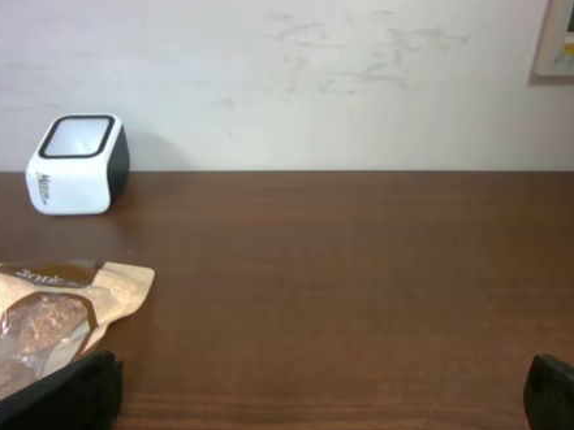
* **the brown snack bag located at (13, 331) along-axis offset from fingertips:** 6.3 inches
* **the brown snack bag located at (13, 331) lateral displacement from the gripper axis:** left 8.5 inches
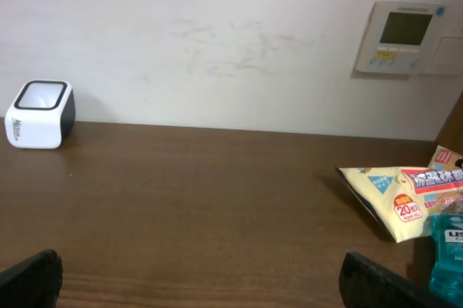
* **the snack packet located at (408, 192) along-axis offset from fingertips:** 10.4 inches
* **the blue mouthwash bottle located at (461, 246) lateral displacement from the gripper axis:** right 11.1 inches
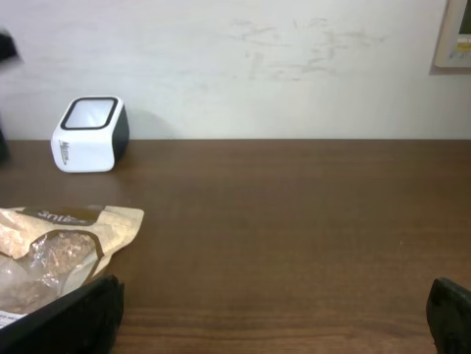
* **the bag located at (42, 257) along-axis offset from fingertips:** 6.4 inches
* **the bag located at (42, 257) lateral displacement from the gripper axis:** left 8.5 inches
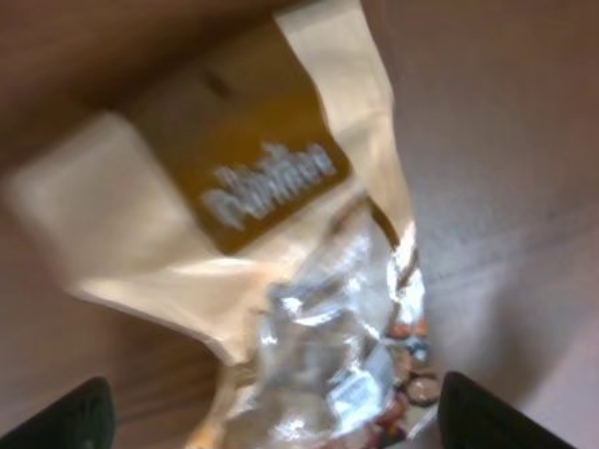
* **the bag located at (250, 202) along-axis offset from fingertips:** 3.3 inches
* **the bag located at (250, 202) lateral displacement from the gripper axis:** left 0.4 inches
